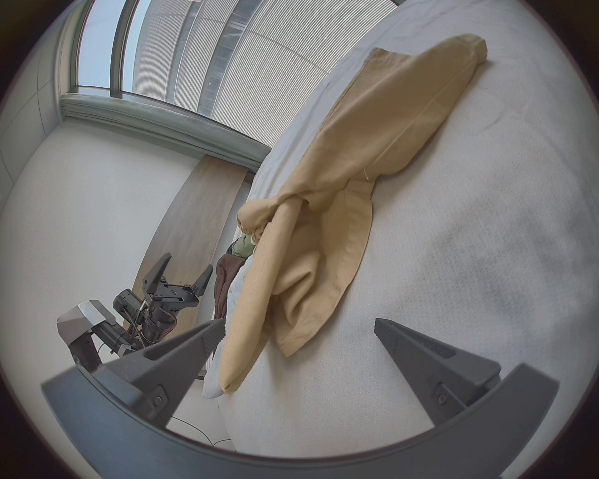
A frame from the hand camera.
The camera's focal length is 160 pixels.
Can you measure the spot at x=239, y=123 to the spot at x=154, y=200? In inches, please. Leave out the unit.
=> 33.2
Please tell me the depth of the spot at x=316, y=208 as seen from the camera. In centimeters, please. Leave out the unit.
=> 15.1
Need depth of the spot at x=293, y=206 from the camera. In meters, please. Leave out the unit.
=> 0.151
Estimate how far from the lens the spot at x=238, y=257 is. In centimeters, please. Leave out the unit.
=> 43.7
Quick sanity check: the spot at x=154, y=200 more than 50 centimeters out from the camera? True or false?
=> True.
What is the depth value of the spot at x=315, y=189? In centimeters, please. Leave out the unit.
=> 14.1
